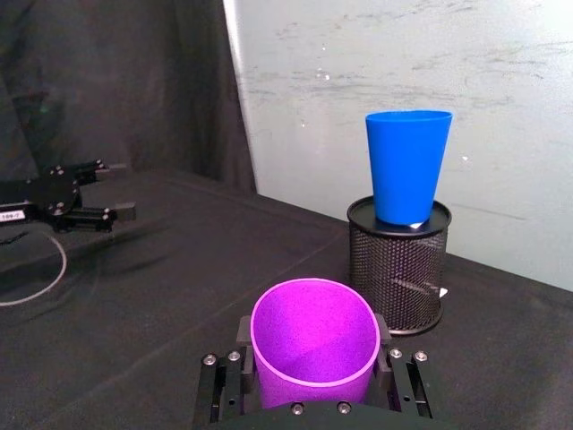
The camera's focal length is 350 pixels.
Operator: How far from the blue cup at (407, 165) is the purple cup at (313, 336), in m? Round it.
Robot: 0.15
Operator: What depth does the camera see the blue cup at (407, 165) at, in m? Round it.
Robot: 0.25
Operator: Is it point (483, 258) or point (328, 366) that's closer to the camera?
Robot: point (328, 366)
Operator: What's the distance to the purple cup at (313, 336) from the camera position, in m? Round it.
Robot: 0.17
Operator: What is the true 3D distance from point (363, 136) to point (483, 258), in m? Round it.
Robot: 0.35
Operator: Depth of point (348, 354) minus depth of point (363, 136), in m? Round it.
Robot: -0.61
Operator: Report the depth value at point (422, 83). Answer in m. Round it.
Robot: 0.64
